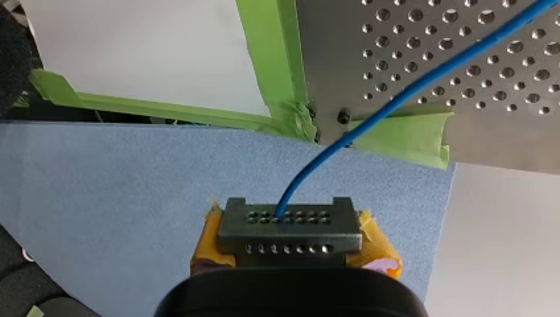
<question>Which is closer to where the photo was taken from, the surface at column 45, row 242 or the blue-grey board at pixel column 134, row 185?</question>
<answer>blue-grey board at pixel column 134, row 185</answer>
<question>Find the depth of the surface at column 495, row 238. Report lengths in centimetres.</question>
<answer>57.7</answer>
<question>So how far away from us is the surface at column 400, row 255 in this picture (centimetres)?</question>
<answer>51.3</answer>
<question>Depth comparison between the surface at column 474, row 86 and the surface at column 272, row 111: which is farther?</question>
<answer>surface at column 272, row 111</answer>
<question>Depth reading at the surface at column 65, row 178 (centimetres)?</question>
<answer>51.6</answer>
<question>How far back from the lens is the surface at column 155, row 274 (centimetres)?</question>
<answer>64.5</answer>
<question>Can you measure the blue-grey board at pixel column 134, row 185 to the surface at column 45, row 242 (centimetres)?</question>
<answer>24.2</answer>
